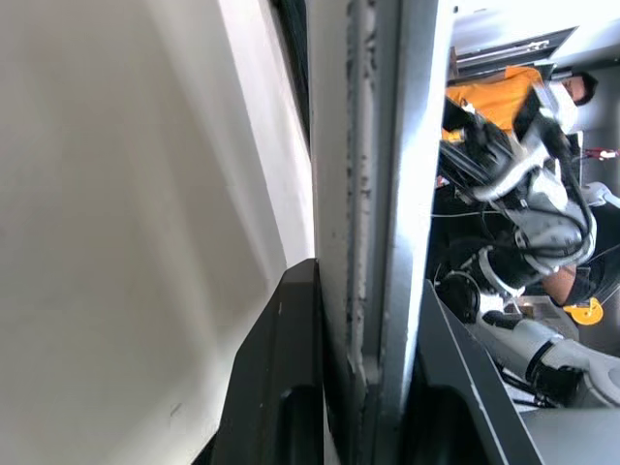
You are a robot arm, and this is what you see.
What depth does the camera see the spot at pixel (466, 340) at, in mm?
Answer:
68 mm.
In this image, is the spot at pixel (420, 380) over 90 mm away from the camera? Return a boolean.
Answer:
False
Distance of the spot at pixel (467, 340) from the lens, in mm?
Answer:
68 mm.
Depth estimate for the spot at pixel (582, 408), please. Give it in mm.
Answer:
360 mm.
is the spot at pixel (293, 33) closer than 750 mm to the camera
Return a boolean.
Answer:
True
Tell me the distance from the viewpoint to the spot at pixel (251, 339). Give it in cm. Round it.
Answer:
7 cm.
